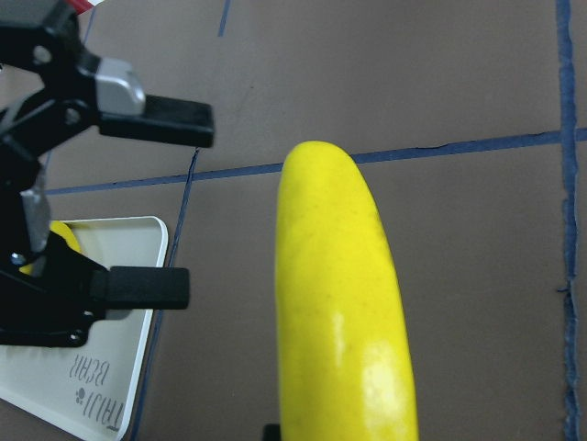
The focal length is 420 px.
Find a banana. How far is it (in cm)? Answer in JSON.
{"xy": [345, 363], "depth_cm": 10.7}
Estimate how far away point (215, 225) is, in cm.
48.5
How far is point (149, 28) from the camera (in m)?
0.704
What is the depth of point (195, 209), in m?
0.512
